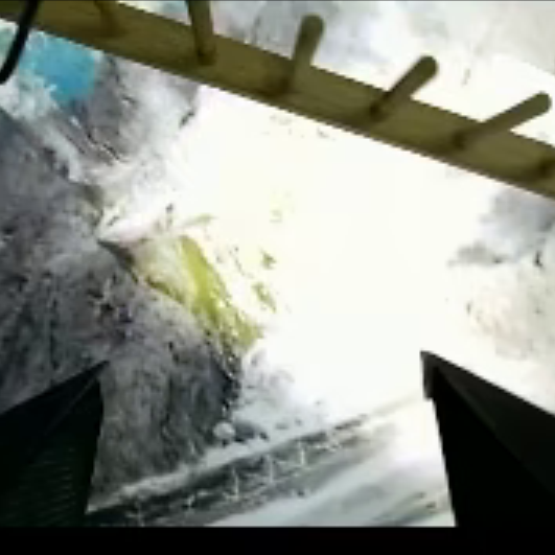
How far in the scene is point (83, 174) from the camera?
0.34 metres

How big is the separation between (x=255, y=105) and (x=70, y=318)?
5.04 inches

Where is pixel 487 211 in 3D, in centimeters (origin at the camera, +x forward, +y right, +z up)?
(34.8, 9.6, 3.0)

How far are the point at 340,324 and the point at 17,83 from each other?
182mm

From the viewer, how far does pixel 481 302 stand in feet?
1.14

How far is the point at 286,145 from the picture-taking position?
342 millimetres

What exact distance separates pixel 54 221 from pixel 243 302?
9.3 cm

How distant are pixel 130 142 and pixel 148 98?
22mm

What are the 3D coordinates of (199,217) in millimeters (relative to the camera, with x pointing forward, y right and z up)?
(341, -36, 27)

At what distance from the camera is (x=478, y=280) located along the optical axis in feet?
1.14

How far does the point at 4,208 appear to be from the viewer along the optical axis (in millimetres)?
335

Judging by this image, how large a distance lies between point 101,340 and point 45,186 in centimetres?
7.4

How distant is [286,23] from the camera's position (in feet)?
1.12

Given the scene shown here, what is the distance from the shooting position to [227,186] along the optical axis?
1.119ft

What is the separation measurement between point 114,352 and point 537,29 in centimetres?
24.3

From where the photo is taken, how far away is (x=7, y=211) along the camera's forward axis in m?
0.34

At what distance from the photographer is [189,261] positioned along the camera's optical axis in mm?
341

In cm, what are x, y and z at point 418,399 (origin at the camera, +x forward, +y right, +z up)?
(34.6, 6.4, -5.6)
